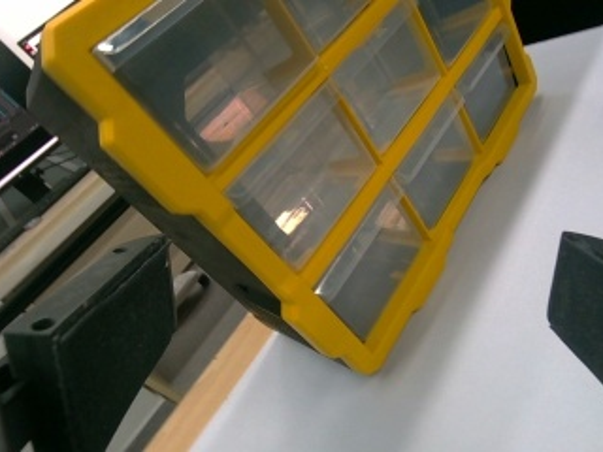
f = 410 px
Prompt: How far is pixel (276, 257) from where the picture was taken?
Response: 26.7 centimeters.

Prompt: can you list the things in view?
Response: yellow and black organizer, white tabletop, dark gripper fingers

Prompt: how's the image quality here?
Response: it's a bit soft and grainy, with some glare on the shiny plastic.

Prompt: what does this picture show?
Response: a yellow and black organizer with clear compartments sits on a white tabletop, with dark gripper fingers at the edges of the view.

Prompt: What is the depth value of pixel (306, 356)?
Response: 40.1 centimeters.

Prompt: Please tell me whether the point at pixel (296, 161) or pixel (406, 117) is farther from the camera.
Response: Pixel (406, 117).

Prompt: What's the range from the camera to pixel (423, 313)?
Response: 35.4 centimeters.

